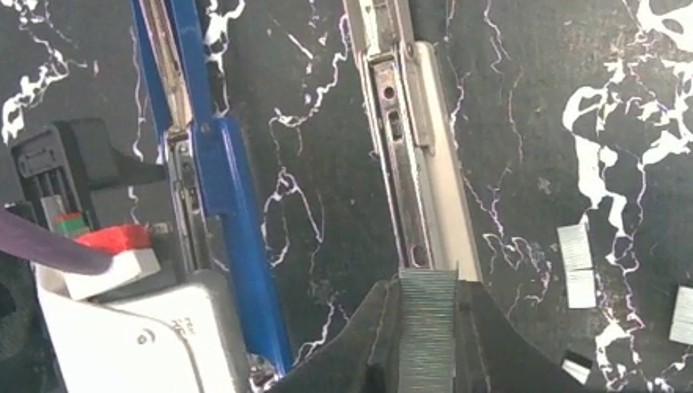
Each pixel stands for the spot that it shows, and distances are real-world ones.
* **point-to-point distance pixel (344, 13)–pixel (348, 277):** 12.7 centimeters.
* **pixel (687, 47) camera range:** 26.2 centimeters.
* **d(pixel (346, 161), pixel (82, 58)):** 16.5 centimeters.
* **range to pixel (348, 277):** 33.8 centimeters.
